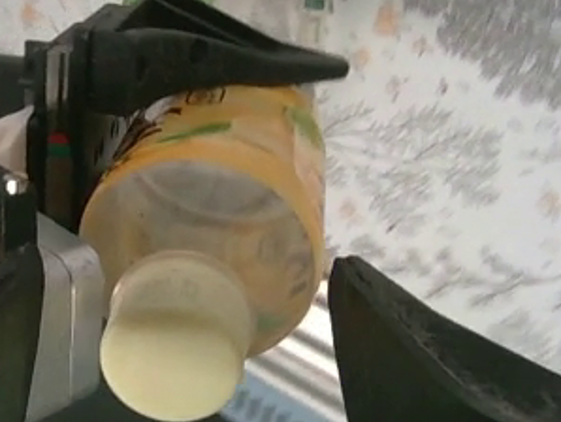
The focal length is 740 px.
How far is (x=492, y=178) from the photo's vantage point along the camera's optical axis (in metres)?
0.44

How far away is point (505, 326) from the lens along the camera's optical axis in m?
0.45

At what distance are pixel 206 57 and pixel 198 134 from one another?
4.8 centimetres

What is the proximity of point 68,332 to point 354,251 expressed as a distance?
0.33m

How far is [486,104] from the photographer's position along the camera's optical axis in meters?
0.43

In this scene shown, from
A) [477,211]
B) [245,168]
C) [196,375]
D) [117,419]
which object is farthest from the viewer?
[117,419]

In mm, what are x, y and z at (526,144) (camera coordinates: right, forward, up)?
(135, 429, 38)

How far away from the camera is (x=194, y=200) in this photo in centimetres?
17.6

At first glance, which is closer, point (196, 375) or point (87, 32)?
point (196, 375)

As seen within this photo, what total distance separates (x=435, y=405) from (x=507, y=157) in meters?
0.37

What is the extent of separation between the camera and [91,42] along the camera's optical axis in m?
0.20

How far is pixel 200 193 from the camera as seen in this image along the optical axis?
17.5cm

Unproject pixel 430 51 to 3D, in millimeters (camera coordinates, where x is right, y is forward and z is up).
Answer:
(87, 444, 94)

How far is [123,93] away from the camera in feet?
0.67

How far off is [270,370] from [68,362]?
14.52 inches

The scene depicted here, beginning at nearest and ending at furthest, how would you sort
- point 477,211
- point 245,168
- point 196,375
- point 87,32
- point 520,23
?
point 196,375, point 245,168, point 87,32, point 520,23, point 477,211

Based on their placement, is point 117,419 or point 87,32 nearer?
point 87,32

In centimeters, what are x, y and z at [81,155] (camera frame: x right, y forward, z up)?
(-5.7, 20.8, 1.6)

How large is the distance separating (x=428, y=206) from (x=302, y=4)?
0.14 m

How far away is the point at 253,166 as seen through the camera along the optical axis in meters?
0.18

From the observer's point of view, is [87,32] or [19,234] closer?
[19,234]

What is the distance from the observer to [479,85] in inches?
17.13

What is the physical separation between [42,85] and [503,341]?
1.112 ft
